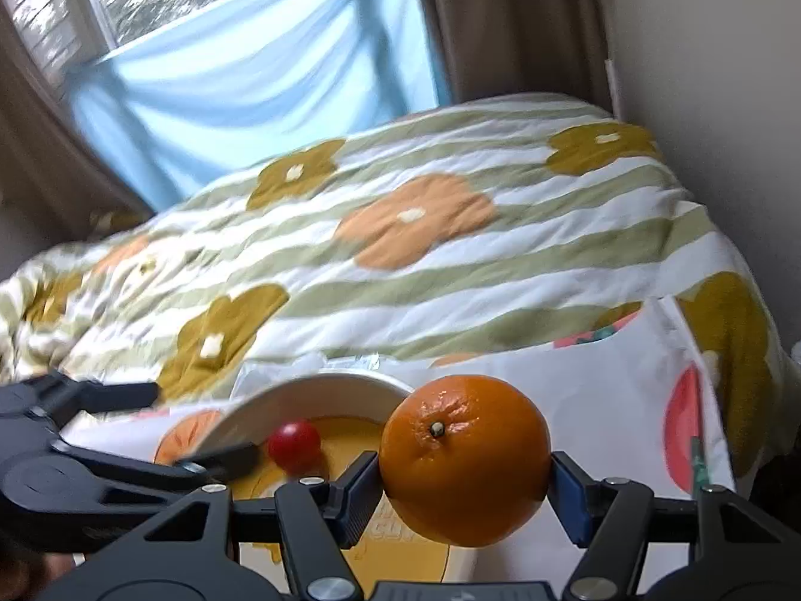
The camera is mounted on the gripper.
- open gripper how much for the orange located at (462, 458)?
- roughly 4.9 cm
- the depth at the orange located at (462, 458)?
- 11.6 cm or so.
